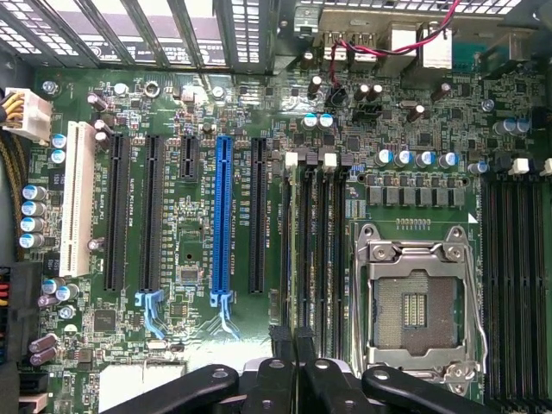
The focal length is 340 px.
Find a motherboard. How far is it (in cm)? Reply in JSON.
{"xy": [216, 209], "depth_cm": 20.0}
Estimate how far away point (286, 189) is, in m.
0.207
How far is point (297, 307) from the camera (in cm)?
20.2
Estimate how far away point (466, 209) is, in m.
0.213
